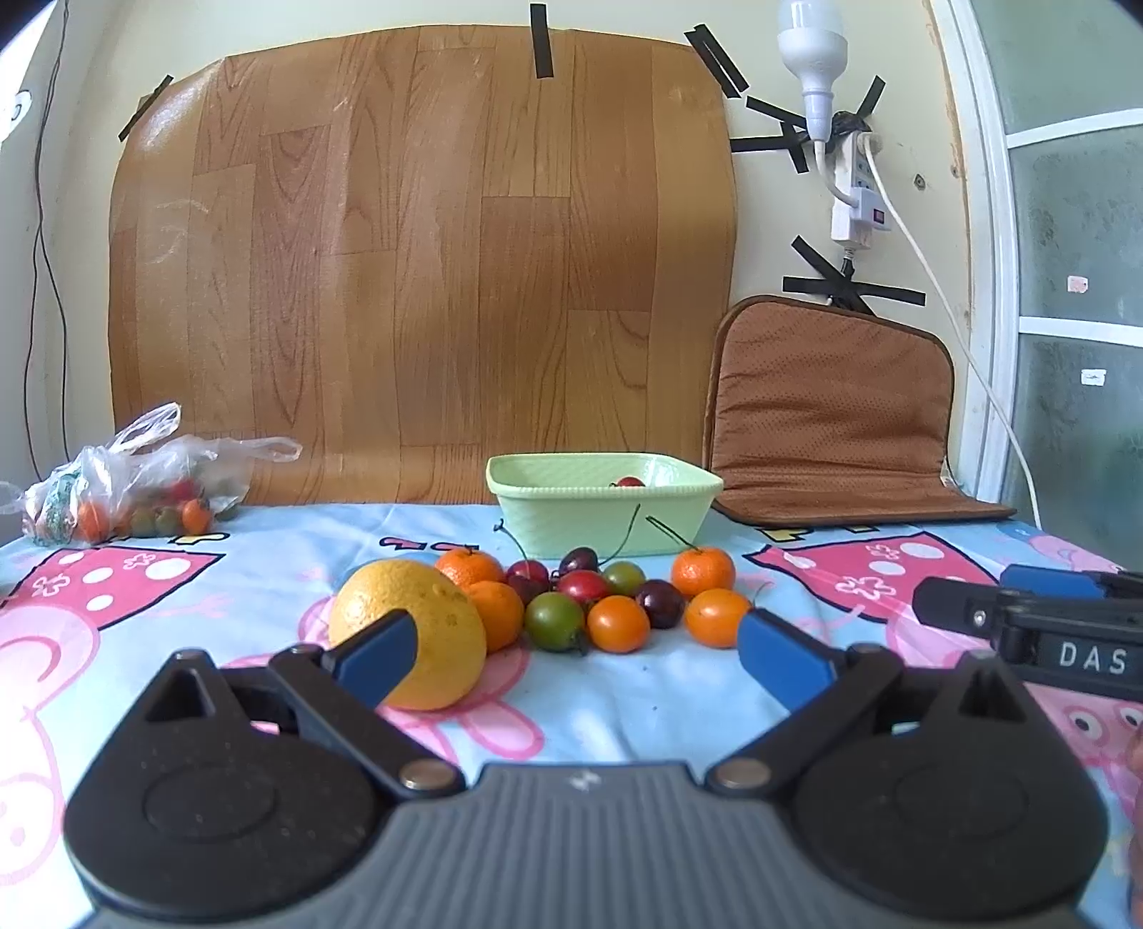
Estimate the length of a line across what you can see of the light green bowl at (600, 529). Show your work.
Actual size ≈ 15.2 cm
Edges: (498, 505), (710, 505)
Size in pixels = 710 − 498 = 212 px
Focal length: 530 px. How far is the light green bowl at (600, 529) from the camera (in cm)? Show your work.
Depth = focal length × actual size / size in pixels = 530 × 15.2 / 212 = 38.0 cm
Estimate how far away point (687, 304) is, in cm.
54.2
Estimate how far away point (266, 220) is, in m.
0.454
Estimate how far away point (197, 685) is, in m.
0.072
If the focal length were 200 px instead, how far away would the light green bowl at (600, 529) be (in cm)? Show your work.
Depth = focal length × actual size / size in pixels = 200 × 15.2 / 212 = 14.3 cm
